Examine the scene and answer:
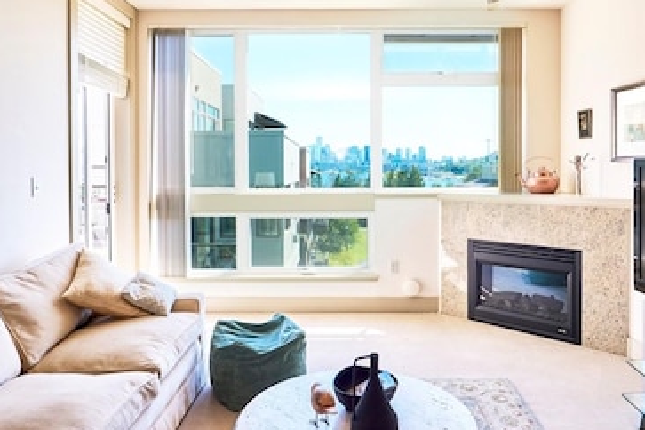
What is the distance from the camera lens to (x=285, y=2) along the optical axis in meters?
3.94

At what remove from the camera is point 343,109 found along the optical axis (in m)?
4.41

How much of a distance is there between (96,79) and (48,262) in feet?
5.14

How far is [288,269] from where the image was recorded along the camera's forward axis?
15.0 ft

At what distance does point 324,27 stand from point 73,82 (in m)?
2.07

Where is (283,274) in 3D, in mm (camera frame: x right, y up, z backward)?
(-342, -510, -4541)

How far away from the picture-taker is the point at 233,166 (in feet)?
14.7

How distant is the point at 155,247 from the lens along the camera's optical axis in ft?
14.7

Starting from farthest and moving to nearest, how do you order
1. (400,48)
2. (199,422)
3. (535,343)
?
(400,48) → (535,343) → (199,422)

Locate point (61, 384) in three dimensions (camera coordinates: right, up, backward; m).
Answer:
(-1.00, -0.64, -2.03)

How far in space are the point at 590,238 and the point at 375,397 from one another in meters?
2.46

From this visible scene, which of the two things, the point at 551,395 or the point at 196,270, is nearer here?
the point at 551,395

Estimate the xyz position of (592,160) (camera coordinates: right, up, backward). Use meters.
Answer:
(2.09, 0.43, -3.76)

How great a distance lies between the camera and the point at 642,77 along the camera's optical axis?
10.00 feet

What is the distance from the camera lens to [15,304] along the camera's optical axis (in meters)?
2.32

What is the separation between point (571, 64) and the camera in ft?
13.1

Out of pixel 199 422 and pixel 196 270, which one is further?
pixel 196 270

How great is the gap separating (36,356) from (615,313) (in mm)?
3470

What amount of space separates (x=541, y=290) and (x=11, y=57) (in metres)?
3.83

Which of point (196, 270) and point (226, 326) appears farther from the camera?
point (196, 270)

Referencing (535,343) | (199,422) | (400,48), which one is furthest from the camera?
(400,48)

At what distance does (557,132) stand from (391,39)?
1678 mm

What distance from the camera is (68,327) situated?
257 cm
